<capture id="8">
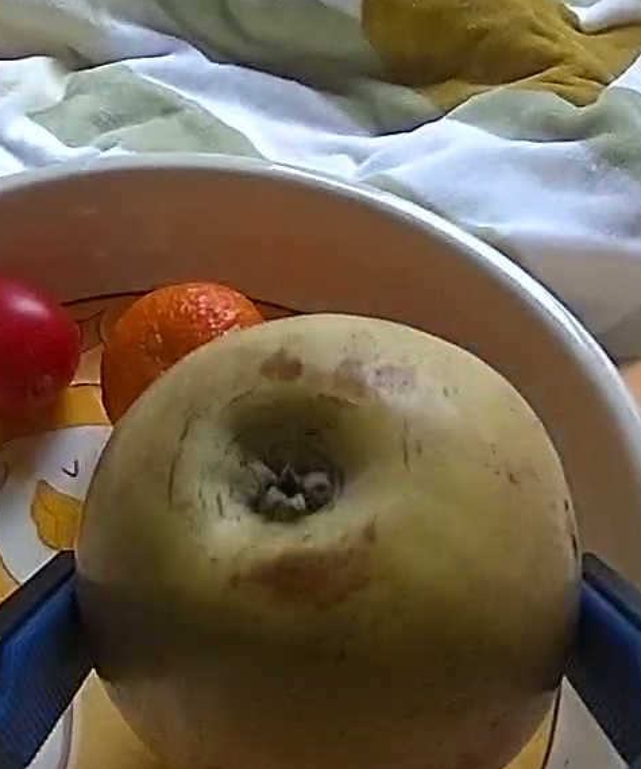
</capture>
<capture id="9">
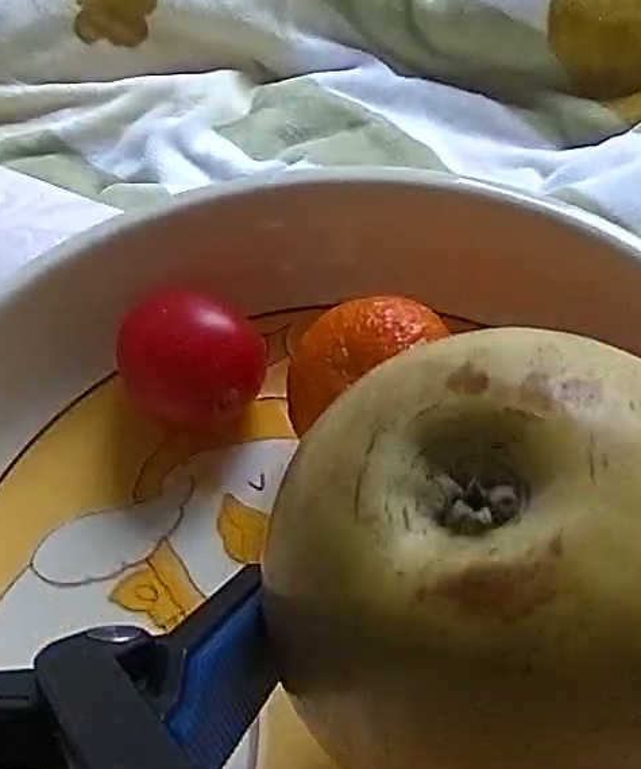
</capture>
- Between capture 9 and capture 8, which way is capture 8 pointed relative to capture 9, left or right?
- right
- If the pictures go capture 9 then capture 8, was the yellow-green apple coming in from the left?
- no
